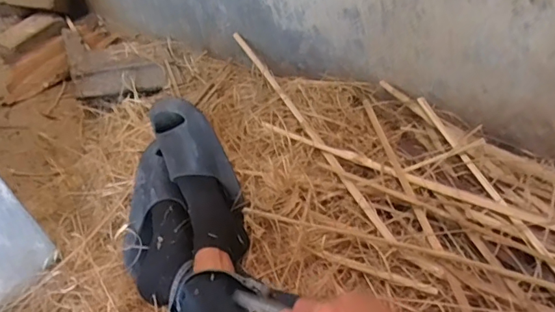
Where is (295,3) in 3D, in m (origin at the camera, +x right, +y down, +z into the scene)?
(0.042, -0.360, 1.121)

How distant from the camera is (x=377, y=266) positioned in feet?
2.785

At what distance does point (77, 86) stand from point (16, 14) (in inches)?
23.79

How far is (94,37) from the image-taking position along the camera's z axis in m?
1.532

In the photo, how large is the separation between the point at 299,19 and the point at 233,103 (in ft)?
0.854

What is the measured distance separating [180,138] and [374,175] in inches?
15.45

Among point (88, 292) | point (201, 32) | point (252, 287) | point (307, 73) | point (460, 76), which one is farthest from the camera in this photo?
point (201, 32)

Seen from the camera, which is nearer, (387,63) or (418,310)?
(418,310)

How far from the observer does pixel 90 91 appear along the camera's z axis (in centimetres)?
126.3

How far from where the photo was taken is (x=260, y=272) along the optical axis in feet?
2.887

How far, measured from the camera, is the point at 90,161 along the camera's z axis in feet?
3.796

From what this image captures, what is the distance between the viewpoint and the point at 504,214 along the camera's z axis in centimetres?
86.7

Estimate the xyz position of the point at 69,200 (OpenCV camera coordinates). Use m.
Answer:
(-0.476, 0.102, 1.086)

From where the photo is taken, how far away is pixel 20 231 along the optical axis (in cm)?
84.2

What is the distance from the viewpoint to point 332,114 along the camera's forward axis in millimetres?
1090

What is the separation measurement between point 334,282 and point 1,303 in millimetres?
605

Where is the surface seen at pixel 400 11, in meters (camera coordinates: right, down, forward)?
(0.253, -0.297, 0.974)

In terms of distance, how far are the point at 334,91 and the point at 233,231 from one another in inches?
17.29

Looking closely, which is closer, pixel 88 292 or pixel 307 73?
pixel 88 292

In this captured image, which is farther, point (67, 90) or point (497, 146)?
point (67, 90)

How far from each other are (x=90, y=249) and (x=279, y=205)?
0.396 m

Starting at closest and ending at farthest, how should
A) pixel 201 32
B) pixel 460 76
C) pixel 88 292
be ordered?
pixel 88 292
pixel 460 76
pixel 201 32

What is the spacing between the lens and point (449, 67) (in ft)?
3.252
